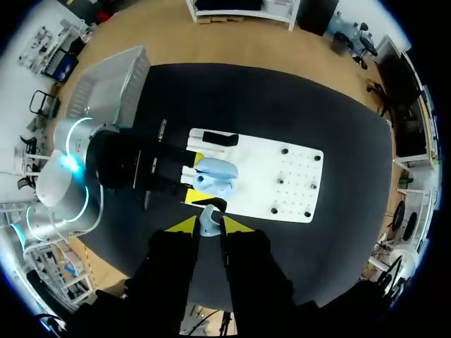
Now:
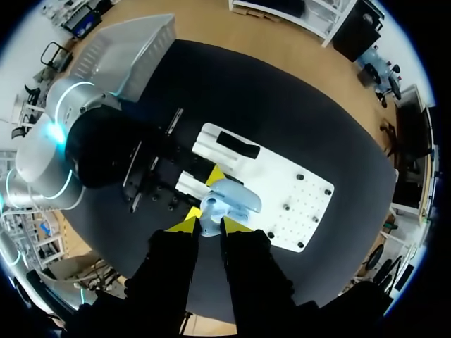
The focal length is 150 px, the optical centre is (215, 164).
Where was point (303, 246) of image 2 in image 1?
[310, 215]
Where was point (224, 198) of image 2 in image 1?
[209, 173]
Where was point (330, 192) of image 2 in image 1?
[320, 157]
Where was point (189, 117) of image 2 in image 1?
[177, 128]
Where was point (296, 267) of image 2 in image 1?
[311, 239]
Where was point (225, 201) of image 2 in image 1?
[211, 176]
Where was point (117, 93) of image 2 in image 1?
[114, 122]
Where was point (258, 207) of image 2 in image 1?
[235, 170]
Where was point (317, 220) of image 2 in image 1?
[316, 187]
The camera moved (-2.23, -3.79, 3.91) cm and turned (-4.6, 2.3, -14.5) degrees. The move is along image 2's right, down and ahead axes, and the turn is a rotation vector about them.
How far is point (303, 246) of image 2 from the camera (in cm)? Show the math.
In image 1: (310, 215)
Lens distortion: too large to triangulate
Depth ~ 23.5 cm
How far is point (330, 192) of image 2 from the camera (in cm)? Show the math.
In image 1: (320, 157)
Lens distortion: too large to triangulate
Depth ~ 23.1 cm
